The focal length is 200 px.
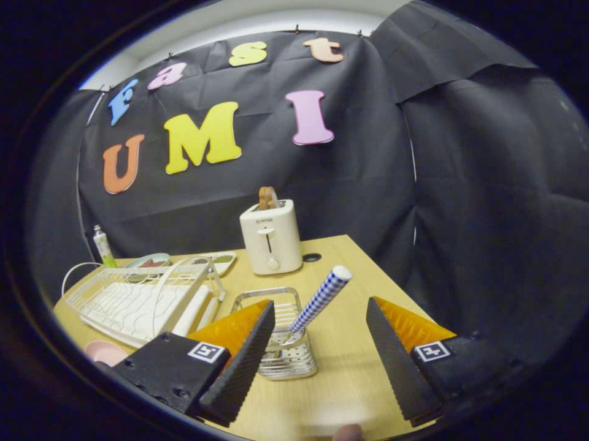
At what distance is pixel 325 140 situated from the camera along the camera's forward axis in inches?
28.10

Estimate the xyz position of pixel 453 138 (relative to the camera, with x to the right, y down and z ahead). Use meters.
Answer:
(0.506, -0.322, 0.433)

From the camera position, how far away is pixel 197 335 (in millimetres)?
82

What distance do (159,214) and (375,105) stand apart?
108.2 centimetres

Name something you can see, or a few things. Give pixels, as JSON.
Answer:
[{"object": "tube", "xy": [103, 246]}, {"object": "pink plate", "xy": [103, 351]}, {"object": "white wire dish rack", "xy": [138, 300]}, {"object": "blue-and-white checked handle", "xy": [322, 299]}, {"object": "wooden table", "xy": [341, 380]}, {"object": "metal perforated basket", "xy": [280, 338]}]

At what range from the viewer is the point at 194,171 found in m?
0.697

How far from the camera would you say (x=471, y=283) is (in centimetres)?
42.4

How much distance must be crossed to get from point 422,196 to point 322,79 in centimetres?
74.4

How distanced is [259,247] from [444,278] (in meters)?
0.704

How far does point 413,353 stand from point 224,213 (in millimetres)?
759

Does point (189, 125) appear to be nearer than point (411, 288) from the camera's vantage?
Yes

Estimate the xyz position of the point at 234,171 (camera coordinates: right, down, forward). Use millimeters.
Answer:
(-233, -212, 714)

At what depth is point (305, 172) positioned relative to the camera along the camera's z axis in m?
0.736

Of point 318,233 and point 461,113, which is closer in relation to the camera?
point 461,113

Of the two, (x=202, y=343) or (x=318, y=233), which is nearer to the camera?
(x=202, y=343)

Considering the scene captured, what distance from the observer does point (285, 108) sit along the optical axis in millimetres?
681

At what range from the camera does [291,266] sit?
42.7 cm

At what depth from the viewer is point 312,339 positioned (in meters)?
0.213
